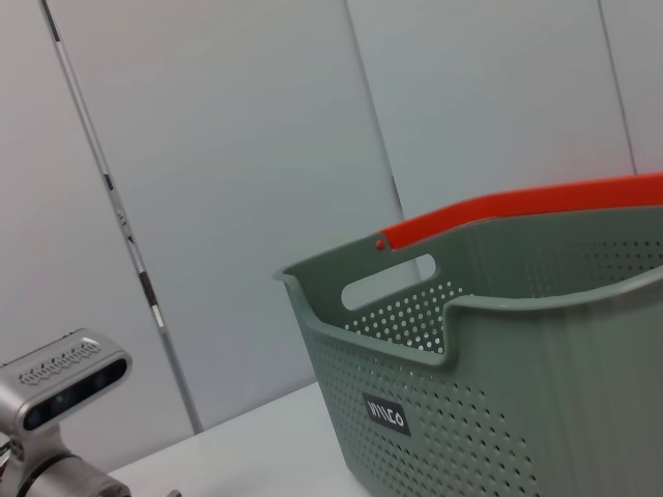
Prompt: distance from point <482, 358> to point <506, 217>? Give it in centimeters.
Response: 34

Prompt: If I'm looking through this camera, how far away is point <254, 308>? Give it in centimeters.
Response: 81

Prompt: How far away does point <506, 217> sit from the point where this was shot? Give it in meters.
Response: 0.62

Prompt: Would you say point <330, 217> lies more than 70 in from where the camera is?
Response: nope

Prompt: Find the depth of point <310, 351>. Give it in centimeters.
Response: 53

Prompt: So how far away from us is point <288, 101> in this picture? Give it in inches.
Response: 32

